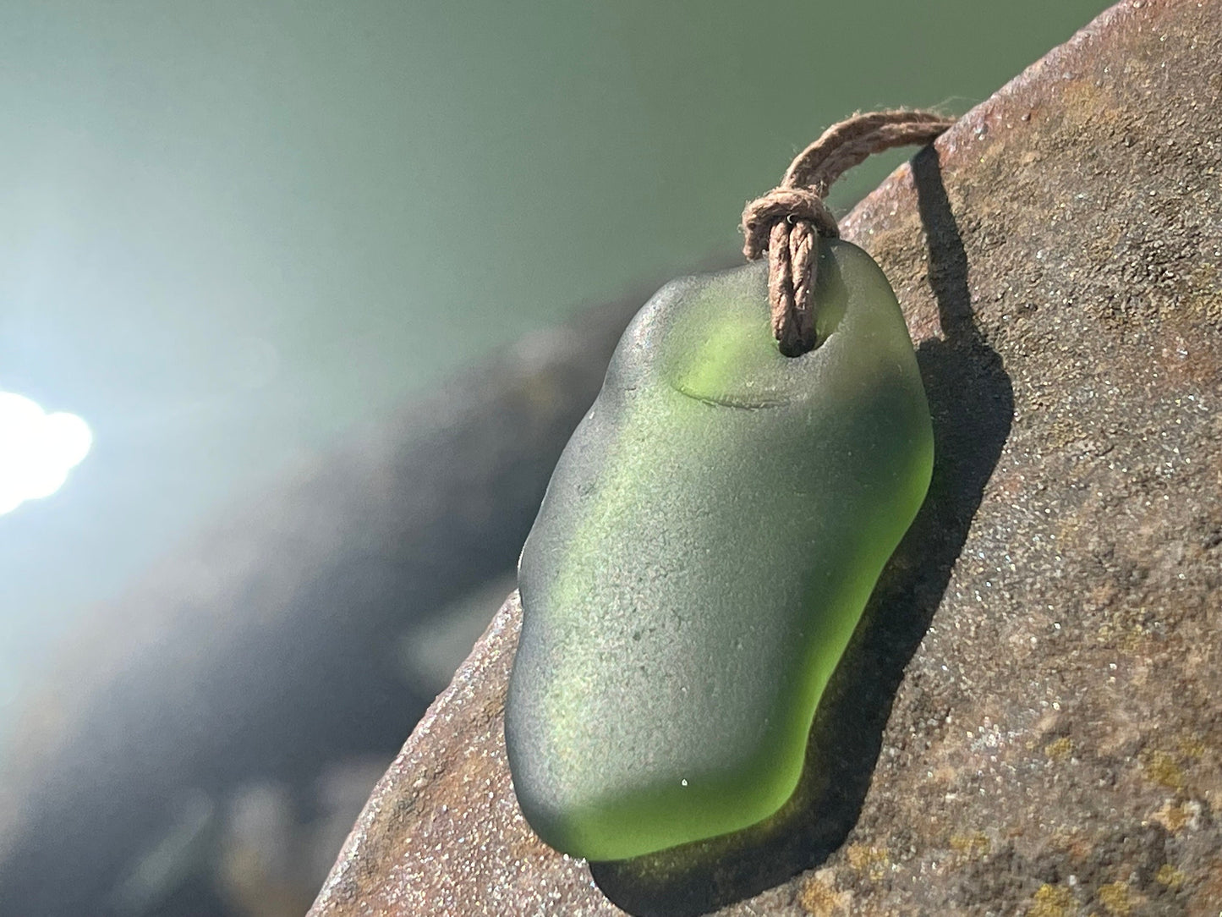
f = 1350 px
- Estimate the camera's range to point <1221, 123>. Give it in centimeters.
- I'd say 7.6 cm.
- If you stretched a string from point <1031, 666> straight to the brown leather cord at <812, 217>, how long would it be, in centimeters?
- It comes to 2.6 cm.
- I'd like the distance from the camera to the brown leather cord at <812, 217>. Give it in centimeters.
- Approximately 7.4 cm.
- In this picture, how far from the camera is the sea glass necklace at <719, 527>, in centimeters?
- Somewhere near 6.7 cm.
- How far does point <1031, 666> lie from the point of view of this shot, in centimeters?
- It's about 6.7 cm away.
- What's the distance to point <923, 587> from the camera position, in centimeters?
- Point <923, 587> sits about 7.1 cm away.
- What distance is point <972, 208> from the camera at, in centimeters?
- 8.3 cm.
